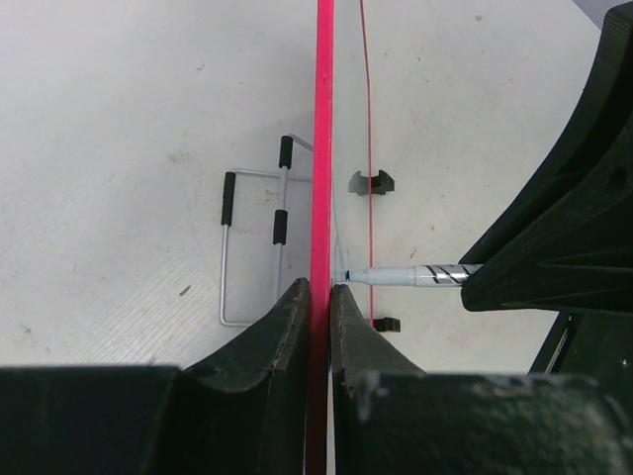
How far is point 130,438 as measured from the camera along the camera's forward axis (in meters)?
0.031

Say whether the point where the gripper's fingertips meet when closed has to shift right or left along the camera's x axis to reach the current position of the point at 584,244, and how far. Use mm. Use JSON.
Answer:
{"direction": "right", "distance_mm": 97}

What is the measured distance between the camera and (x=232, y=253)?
0.417 metres

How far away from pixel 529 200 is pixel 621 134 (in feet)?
0.144

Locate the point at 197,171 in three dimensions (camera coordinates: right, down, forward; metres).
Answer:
(-0.116, -0.064, 0.426)

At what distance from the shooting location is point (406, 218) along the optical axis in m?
0.481

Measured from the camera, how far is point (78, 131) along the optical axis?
404 millimetres

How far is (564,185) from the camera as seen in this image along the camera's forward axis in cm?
16.2

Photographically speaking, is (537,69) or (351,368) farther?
(537,69)

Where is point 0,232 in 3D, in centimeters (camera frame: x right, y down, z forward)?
(-26.5, -0.4, 36.9)

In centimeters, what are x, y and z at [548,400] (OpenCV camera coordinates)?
(1.8, 1.2, 3.1)

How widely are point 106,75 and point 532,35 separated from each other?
567 mm

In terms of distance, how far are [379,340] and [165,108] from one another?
0.405m

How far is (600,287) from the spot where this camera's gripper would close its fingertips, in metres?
0.112

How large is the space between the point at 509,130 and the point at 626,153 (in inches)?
18.54

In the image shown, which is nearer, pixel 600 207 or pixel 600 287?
pixel 600 207

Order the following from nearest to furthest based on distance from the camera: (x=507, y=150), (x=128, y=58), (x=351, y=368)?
(x=351, y=368), (x=128, y=58), (x=507, y=150)

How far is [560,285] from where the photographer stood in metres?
0.169

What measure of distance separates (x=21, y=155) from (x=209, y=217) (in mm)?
168

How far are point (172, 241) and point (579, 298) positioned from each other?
0.337 meters

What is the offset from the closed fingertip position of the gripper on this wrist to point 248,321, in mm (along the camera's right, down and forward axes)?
(-65, 60, 257)

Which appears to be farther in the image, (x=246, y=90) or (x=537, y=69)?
(x=537, y=69)

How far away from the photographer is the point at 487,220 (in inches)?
20.12

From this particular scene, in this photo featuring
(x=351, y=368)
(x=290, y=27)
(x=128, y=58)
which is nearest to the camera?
(x=351, y=368)

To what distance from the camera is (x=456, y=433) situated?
3.0 cm

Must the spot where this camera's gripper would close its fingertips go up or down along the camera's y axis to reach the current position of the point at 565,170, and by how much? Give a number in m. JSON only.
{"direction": "up", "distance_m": 0.045}

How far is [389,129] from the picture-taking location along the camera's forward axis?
50.1cm
